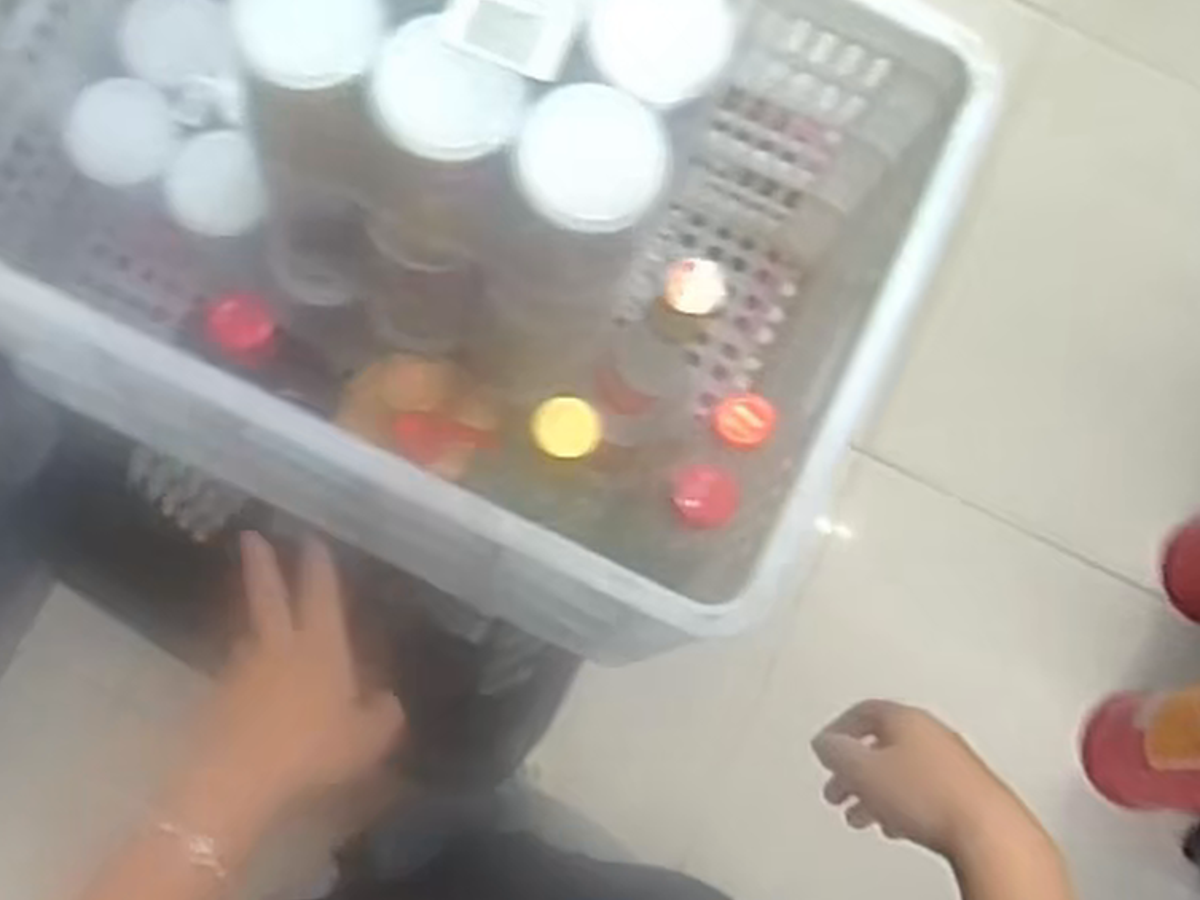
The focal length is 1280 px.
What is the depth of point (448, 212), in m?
0.598
